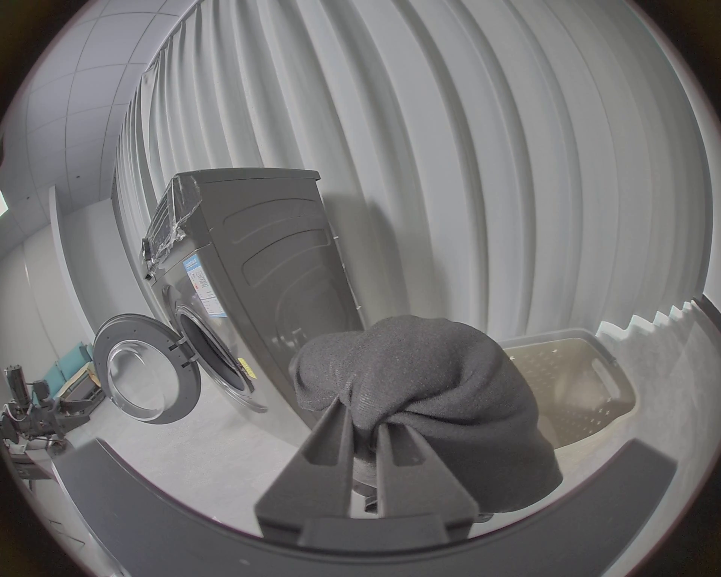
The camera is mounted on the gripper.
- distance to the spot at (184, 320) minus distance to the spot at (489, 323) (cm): -26.1
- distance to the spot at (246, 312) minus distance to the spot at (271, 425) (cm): -22.5
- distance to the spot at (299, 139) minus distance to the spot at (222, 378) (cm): 10.2
